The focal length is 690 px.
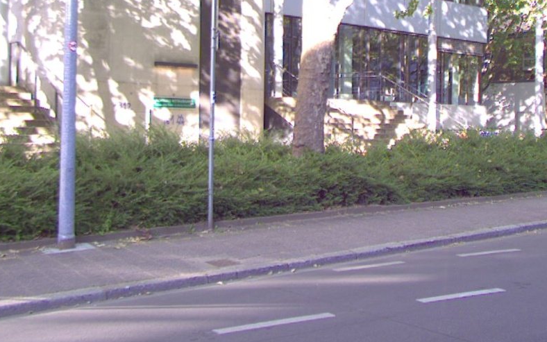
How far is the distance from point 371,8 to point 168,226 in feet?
71.6

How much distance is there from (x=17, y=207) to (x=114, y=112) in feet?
30.3

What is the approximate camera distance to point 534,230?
34.4 feet

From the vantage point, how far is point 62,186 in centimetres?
809

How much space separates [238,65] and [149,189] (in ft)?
34.1

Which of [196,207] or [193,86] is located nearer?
[196,207]

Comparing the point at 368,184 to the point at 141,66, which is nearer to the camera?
the point at 368,184

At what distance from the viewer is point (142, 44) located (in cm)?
1750

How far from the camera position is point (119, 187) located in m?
9.23

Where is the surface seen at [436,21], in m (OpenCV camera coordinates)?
(6.23, -5.50, 25.70)

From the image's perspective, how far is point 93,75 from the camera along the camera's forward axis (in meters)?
16.8

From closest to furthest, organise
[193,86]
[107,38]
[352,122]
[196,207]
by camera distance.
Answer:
[196,207] → [107,38] → [193,86] → [352,122]

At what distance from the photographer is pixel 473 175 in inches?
531

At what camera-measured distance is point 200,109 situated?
735 inches

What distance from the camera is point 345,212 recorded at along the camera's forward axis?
36.1 ft

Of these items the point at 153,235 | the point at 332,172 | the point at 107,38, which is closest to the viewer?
the point at 153,235

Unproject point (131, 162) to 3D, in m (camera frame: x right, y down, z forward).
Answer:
(-1.89, -0.11, 9.34)

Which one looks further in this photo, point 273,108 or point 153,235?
point 273,108

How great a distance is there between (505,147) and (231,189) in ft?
25.0

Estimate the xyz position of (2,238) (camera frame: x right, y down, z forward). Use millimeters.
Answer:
(-3069, 722, 8042)

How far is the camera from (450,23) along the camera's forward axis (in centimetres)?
3212

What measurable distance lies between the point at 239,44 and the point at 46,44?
520 cm

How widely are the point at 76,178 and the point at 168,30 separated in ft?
32.3
